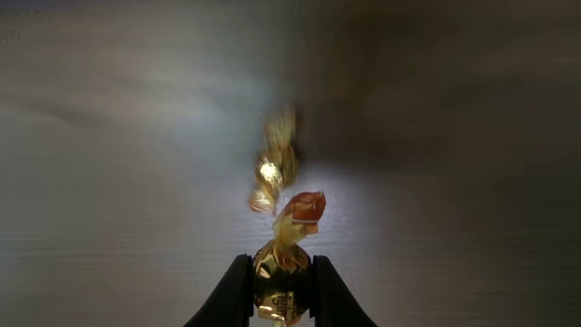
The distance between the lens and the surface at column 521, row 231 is 6.7 in.
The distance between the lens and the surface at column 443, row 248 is 6.9 in.
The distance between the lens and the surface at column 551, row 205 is 6.5 in.
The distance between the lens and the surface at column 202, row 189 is 6.8 in.
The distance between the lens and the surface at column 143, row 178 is 6.8 in.
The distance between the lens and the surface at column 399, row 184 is 6.5 in.
